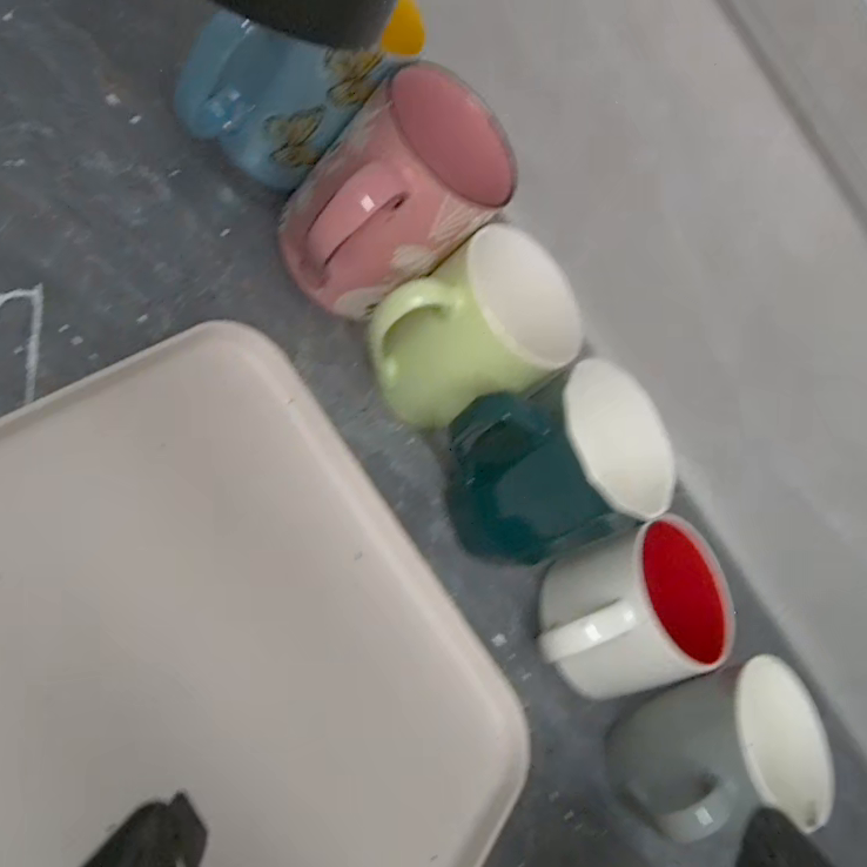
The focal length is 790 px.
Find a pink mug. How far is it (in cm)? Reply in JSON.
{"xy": [415, 176], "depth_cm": 38.3}
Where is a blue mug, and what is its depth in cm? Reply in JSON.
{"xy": [274, 93], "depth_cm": 42.1}
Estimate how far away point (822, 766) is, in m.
0.430
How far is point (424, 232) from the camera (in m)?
0.409
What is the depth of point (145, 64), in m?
0.455
